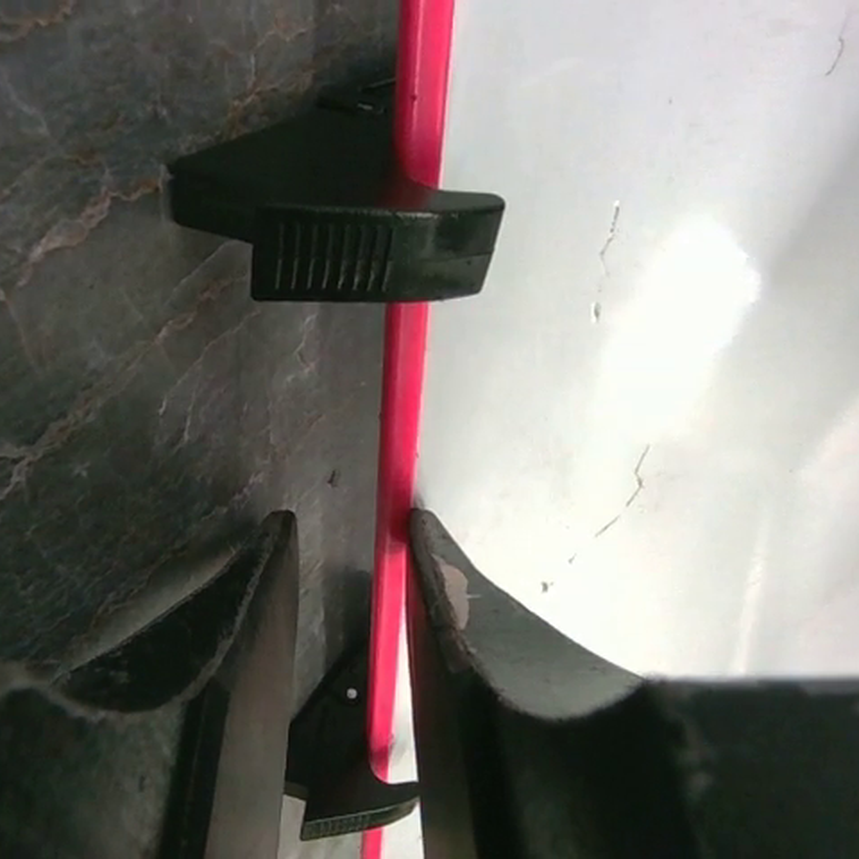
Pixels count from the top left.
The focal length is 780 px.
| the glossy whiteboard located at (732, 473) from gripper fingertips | 0.08 meters |
